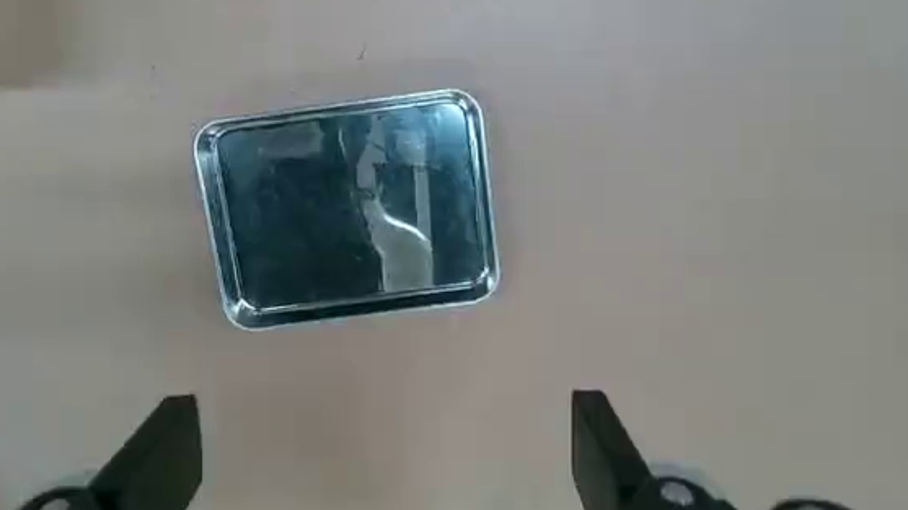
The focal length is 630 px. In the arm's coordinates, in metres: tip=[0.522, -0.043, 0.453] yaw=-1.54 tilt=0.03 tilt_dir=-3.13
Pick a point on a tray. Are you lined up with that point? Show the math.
Tray: pixel (344, 204)
Spot straight below the gripper: (418, 167)
Error right in the image ≈ -0.070 m
Error up in the image ≈ -0.035 m
Image right, in the arm's axes = (cos(yaw), sin(yaw)) = (cos(-1.54), sin(-1.54)) = (0.031, -1.000)
Image up, in the arm's axes = (-sin(yaw), cos(yaw)) = (1.000, 0.031)
Move = error right × image right + error up × image up = -0.070 × (0.031, -1.000) + (-0.035) × (1.000, 0.031) = (-0.037, 0.069) m
Target = tip + move = (0.522, -0.043) + (-0.037, 0.069) = (0.485, 0.026) m
Length of the move = √((-0.037)² + 0.069²) = 0.078 m
Lined up (within 0.02 m)? 0.078 ≥ 0.02, so no
